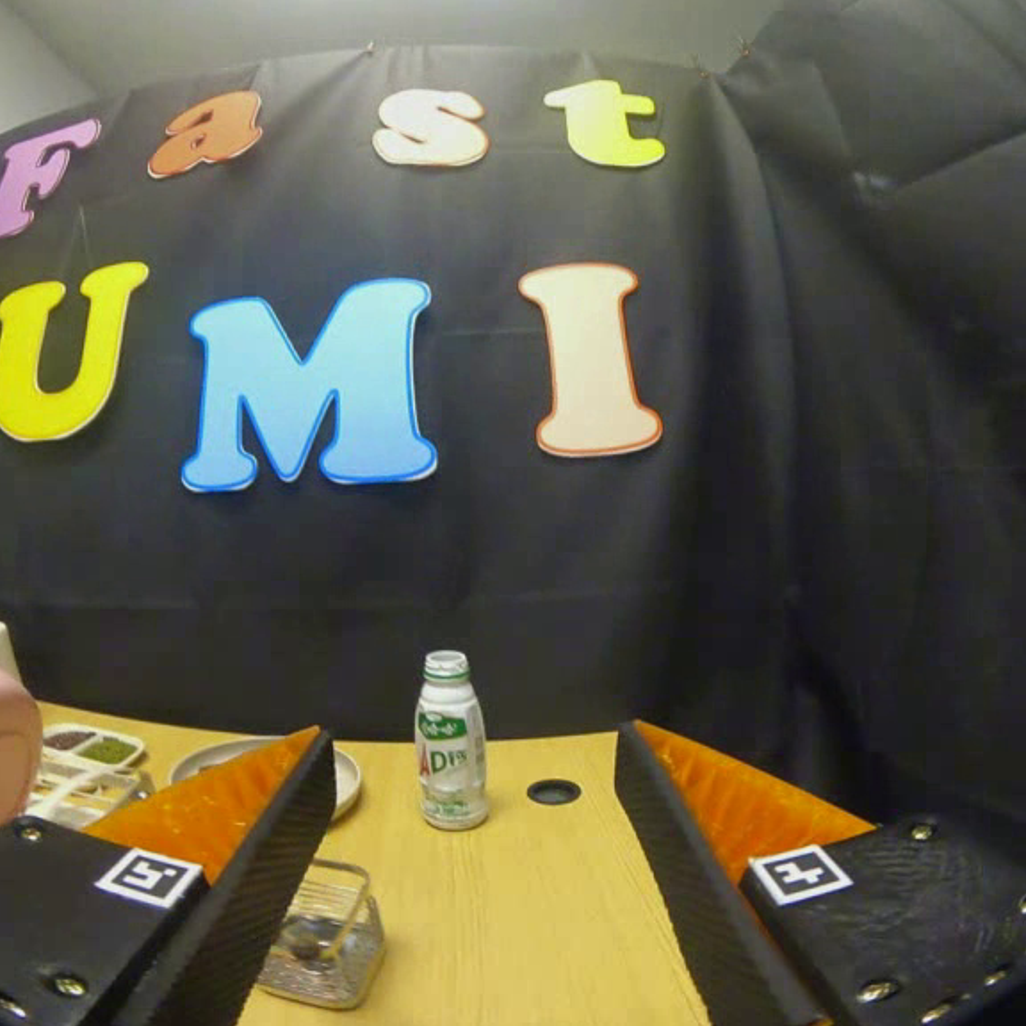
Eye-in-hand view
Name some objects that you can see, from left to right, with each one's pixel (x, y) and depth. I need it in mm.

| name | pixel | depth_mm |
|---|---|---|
| orange letter | [223, 127] | 712 |
| blue letter | [360, 362] | 703 |
| orange letter | [424, 127] | 728 |
| white green bottle | [449, 731] | 442 |
| yellow letter | [597, 111] | 741 |
| orange letter | [597, 410] | 713 |

